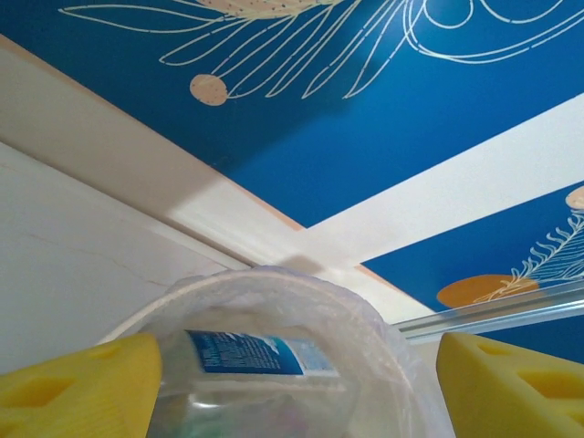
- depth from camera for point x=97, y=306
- 15.7 in
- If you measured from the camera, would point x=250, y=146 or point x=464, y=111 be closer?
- point x=464, y=111
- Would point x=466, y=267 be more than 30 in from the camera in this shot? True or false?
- false
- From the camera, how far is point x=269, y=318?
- 8.3 in
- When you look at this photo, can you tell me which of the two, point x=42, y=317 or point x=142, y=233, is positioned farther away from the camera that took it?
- point x=142, y=233
